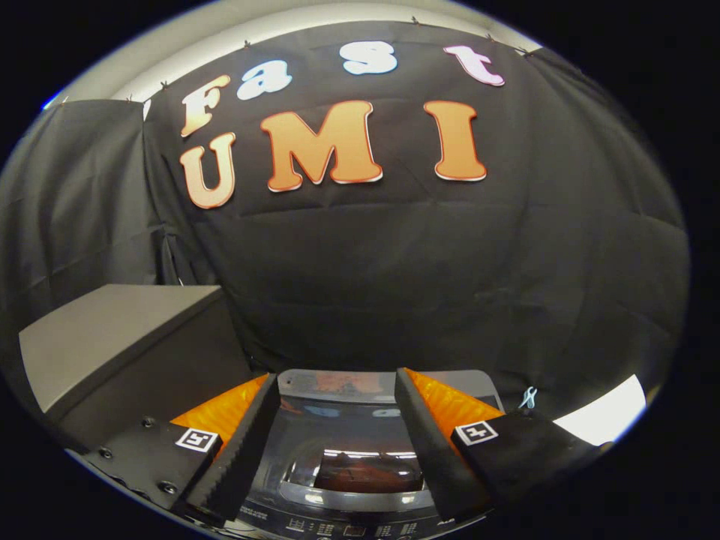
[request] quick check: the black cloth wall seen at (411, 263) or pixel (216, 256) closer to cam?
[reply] the black cloth wall seen at (411, 263)
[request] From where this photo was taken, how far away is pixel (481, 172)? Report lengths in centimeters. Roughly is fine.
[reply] 63 cm
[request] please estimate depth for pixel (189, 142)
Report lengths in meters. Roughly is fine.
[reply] 0.76 m
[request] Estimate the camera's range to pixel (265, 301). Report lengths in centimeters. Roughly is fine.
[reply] 98 cm
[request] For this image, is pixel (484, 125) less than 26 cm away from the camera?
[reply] no
